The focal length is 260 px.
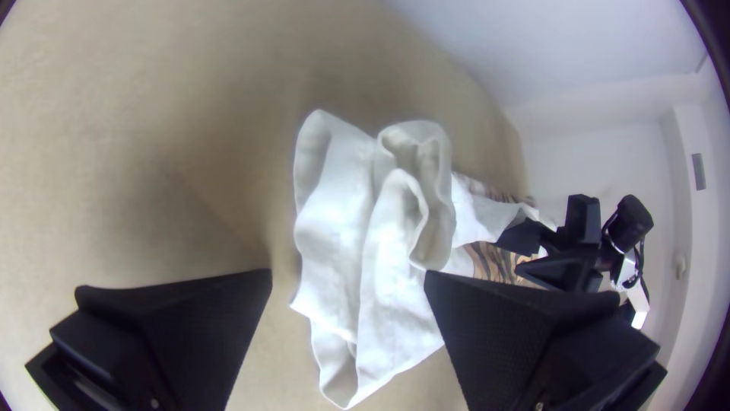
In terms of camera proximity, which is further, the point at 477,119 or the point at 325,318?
the point at 477,119

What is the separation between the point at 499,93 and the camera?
854mm

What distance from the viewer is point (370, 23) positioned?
200 mm

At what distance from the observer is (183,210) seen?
9.3 centimetres

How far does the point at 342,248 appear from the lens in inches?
4.53

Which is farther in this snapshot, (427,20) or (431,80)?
(427,20)

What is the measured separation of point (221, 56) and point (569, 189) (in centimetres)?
129.9

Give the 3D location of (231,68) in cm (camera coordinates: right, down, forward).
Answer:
(-5.9, -7.3, 11.1)

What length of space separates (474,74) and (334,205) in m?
0.860

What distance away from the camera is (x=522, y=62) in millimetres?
606

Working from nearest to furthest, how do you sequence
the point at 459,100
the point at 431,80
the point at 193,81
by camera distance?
1. the point at 193,81
2. the point at 431,80
3. the point at 459,100

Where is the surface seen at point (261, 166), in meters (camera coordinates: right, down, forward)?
(-0.041, -0.021, 0.120)

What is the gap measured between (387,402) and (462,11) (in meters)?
0.680

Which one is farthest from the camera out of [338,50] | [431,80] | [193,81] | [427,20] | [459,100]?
[427,20]

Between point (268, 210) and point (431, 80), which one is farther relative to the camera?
point (431, 80)

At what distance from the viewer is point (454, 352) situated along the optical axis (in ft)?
0.256

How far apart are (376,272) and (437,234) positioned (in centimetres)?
3.6

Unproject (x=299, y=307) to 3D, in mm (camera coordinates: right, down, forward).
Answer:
(-22, 46, 117)

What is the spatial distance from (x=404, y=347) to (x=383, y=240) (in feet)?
0.219

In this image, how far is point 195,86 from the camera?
0.321 ft

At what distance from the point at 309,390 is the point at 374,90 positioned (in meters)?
0.209

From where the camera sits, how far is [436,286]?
0.093 metres

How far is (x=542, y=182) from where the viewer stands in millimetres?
950
